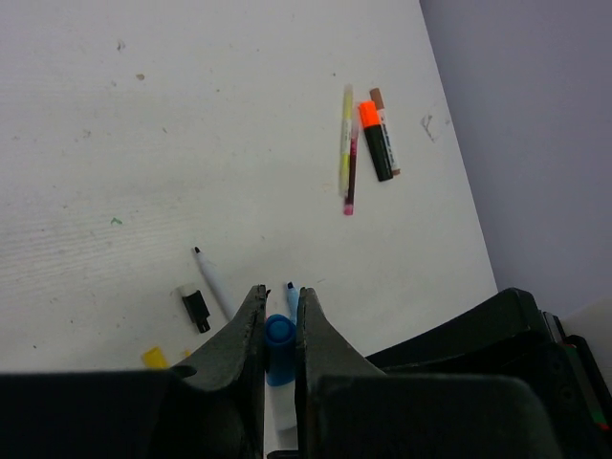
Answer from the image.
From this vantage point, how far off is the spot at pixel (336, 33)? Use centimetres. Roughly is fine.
49

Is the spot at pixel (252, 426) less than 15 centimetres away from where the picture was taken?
yes

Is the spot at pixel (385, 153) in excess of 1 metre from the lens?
no

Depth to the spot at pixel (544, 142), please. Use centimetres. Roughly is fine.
61

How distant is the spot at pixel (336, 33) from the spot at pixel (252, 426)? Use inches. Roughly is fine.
20

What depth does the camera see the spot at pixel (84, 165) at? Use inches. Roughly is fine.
11

